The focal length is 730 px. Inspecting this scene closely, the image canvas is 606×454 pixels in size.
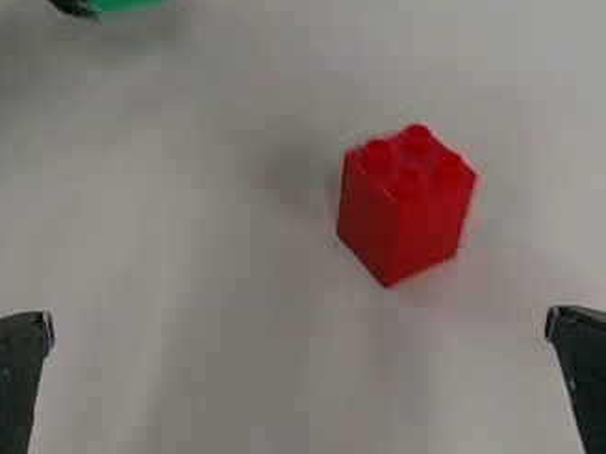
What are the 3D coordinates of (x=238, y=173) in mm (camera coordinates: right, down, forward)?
(-26, -21, 284)

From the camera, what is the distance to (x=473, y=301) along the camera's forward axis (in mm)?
239

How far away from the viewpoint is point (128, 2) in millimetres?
285

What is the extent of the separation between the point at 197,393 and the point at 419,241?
0.085 meters

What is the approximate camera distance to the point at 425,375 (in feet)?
0.711

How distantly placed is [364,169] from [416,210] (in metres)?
0.022

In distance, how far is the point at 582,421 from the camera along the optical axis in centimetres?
9.6

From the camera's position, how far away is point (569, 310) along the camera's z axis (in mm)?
104

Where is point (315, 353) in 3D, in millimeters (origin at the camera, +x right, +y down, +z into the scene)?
(4, 39, 222)

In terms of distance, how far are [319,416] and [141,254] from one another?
0.288 ft

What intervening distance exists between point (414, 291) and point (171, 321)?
8.0 cm

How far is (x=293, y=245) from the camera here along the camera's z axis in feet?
0.842

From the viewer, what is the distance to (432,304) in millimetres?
237

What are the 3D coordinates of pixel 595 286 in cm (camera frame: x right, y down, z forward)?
(9.6, 2.0, 24.3)

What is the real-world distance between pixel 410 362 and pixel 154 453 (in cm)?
8.0

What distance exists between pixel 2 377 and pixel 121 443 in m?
0.123

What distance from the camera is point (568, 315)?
4.08 inches

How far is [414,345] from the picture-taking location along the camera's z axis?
225 mm
